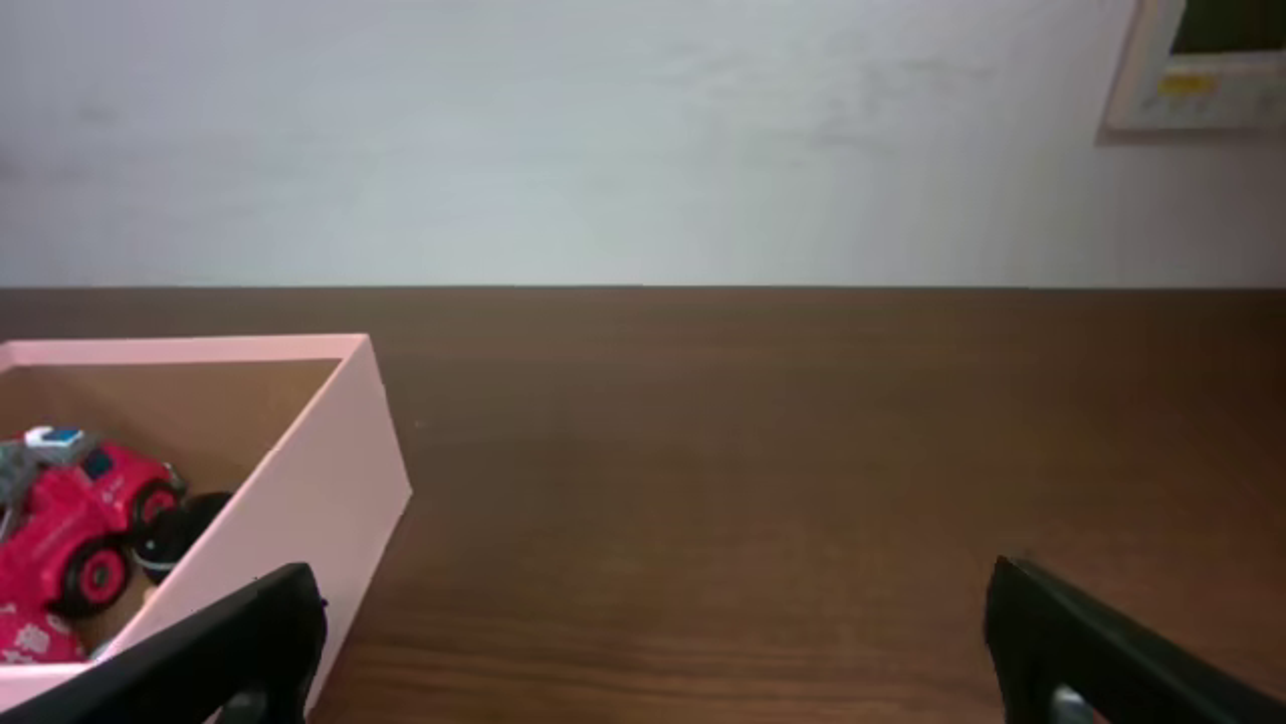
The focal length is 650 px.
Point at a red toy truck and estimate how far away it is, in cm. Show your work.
Position in the image: (83, 489)
Edges: (91, 435), (91, 614)
Size in the image = 614 - 435 = 179 px
Real size ≈ 8.2 cm
Distance = focal length * real size / size in the image = 650 * 8.2 / 179 = 29.8 cm
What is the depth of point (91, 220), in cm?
63.8
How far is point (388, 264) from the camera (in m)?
0.642
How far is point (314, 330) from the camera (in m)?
0.558
